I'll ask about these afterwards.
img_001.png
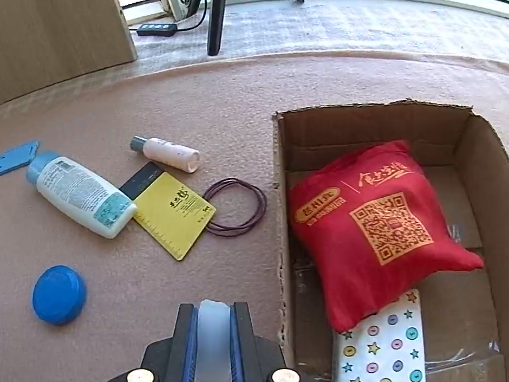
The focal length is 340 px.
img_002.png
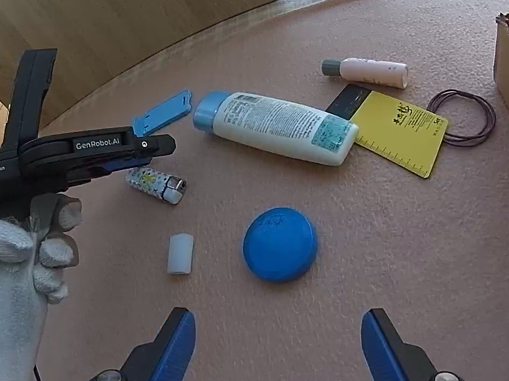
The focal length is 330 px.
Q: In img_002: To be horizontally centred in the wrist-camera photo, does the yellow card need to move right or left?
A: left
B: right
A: A
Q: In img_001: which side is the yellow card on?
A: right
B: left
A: B
